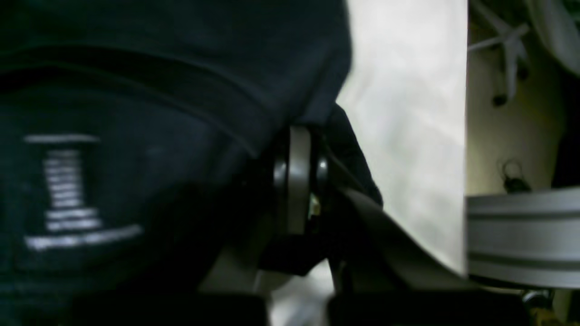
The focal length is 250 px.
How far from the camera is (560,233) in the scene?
168 mm

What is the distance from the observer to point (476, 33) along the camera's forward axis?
1.180 m

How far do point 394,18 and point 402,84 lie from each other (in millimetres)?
49

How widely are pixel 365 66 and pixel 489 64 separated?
1448 millimetres

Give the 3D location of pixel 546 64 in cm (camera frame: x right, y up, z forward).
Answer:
(140.2, 56.2, 134.4)

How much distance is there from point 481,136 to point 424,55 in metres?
1.245

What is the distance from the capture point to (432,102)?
17.9 cm

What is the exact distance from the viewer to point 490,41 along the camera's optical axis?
3.793ft

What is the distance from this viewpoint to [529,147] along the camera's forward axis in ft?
4.072

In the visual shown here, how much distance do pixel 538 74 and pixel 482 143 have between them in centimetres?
62.2

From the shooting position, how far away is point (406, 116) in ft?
0.561

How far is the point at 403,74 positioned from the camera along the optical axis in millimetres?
174

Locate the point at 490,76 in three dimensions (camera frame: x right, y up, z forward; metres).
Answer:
(0.967, 0.441, 1.202)

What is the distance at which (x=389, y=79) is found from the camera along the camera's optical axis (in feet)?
0.556
